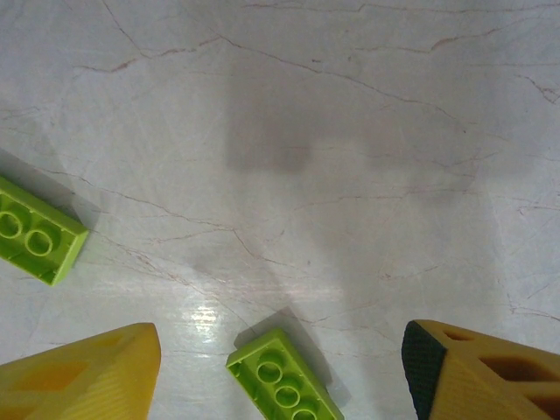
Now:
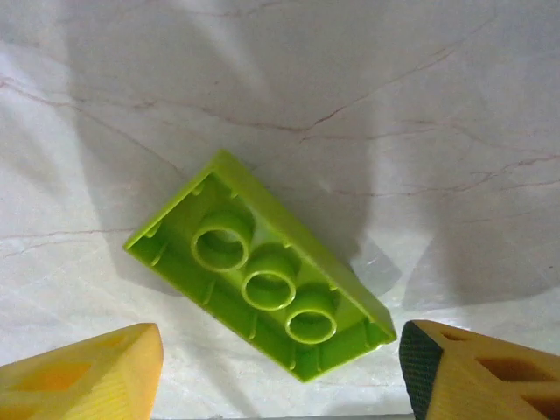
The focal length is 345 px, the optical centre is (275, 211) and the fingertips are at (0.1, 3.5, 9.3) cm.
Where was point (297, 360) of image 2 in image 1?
out of view
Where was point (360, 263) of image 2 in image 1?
[331, 388]
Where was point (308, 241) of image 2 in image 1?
[309, 373]
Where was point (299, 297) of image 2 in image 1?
[300, 403]
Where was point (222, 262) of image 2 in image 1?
[267, 378]
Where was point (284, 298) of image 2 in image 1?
[293, 402]
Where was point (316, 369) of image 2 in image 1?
out of view
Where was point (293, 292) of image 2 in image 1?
[298, 399]
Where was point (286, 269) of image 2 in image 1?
[296, 386]
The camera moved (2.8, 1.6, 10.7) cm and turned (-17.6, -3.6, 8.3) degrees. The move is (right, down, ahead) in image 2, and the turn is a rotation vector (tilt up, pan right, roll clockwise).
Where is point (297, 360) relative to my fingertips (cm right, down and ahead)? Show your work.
Match in image 1: out of view, so can't triangulate
Depth ≈ 10.0 cm
Right of the camera = (x - centre x) * depth / focal length = (297 - 275) * 10.0 / 345 = 0.6 cm
Down from the camera = (y - centre y) * depth / focal length = (360 - 211) * 10.0 / 345 = 4.3 cm
Offset = (right, down, depth) - fingertips = (0.6, 4.3, 10.0) - (0.1, 3.5, 9.3) = (0.5, 0.8, 0.7) cm
Would closing now pinch that exact spot? maybe
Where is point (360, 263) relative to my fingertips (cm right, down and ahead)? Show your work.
Match in image 1: (331, 388)
Lens distortion: small
Corrected for the turn = (331, 388) rotated by (17.6, 3.6, -8.3) degrees = (363, 261)
Disparity in x = 363 - 360 = 3 px, too small to triangulate
Depth ≈ 9.4 cm
Right of the camera = (x - centre x) * depth / focal length = (360 - 275) * 9.4 / 345 = 2.3 cm
Down from the camera = (y - centre y) * depth / focal length = (263 - 211) * 9.4 / 345 = 1.4 cm
Offset = (right, down, depth) - fingertips = (2.3, 1.4, 9.4) - (0.1, 3.5, 9.3) = (2.2, -2.1, 0.1) cm
Would closing now pinch that exact spot? maybe
